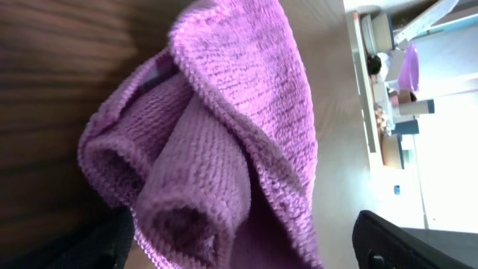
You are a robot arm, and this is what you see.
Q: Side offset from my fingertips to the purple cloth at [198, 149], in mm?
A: About 11 millimetres to the left.
